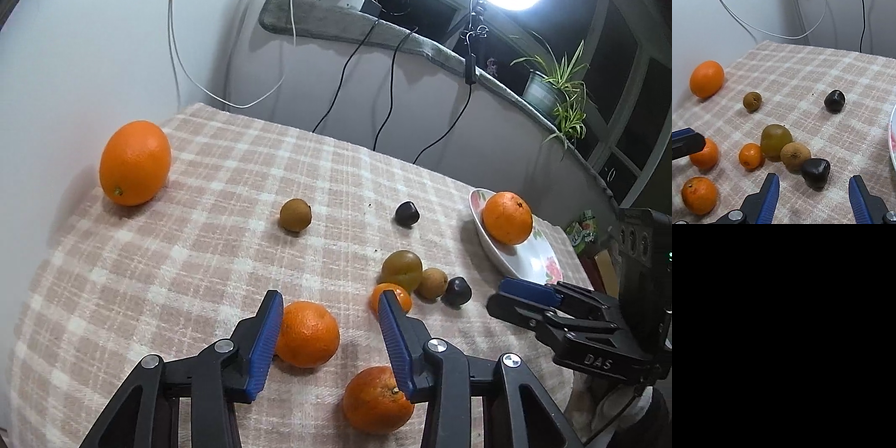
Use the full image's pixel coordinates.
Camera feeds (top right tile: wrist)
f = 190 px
Operator: Is the dark fruit at 816,172 small enough across to fit a 0.01 m opening? Reply YES or NO.
Robot: NO
Operator: Would you say the dark fruit at 816,172 or the small mandarin at 750,155 is farther from the camera? Tell me briefly.
Robot: the small mandarin
Operator: Give me the range from the camera to the brown fruit at 795,157. Tell me briefly.
Robot: Its depth is about 0.165 m.
Operator: From where this photo was taken, how far away is the green plum at 776,140? Tell me briefly.
Robot: 0.179 m.
